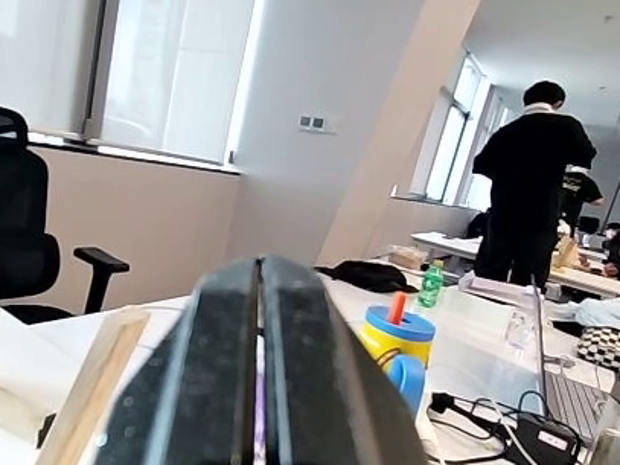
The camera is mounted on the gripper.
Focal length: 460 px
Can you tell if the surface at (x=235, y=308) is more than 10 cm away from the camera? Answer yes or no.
no
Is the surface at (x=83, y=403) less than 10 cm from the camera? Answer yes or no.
no
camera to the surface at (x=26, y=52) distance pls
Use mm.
I'd say 1627 mm.
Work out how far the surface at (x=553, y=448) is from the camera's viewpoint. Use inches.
Looks like 26.7 in.
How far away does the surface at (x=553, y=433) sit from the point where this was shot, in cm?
68.4 cm.
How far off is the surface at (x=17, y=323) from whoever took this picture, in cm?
Roughly 69.6 cm.
